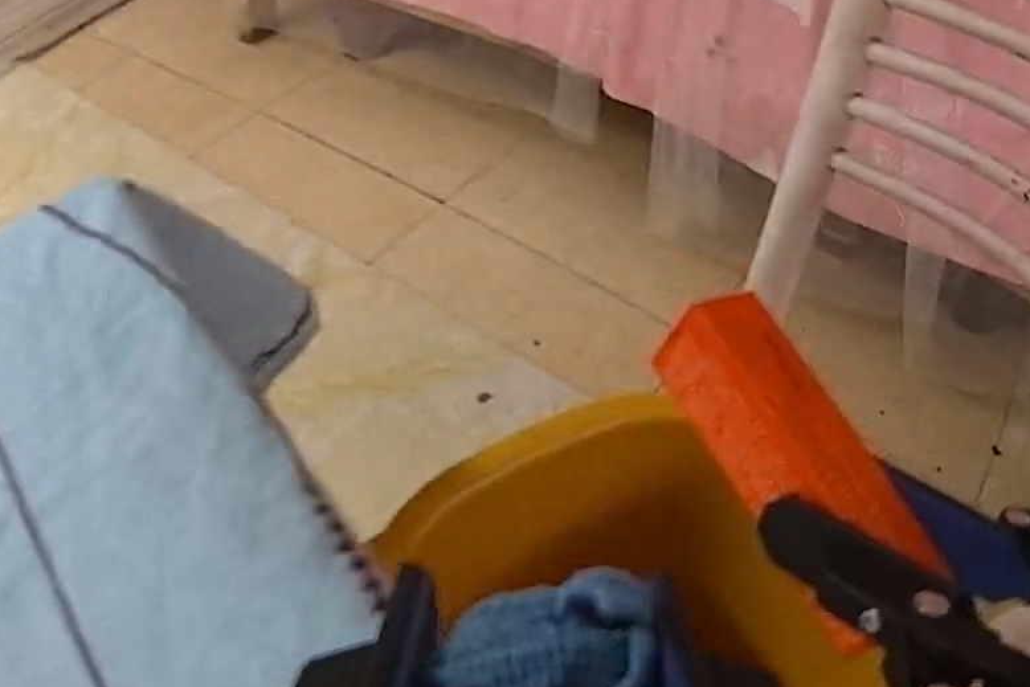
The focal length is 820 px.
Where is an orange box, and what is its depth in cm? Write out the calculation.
Position in the image: (734, 373)
Opposite edges: (740, 498), (846, 421)
Apparent span = sqrt((846 - 740)^2 + (498 - 421)^2) = 131 px
Real span: about 3.2 cm
Depth = focal length * real span / apparent span = 820 * 3.2 / 131 = 20.0 cm
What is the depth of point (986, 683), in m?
0.119
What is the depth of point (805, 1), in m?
0.968
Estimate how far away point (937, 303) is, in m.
1.142
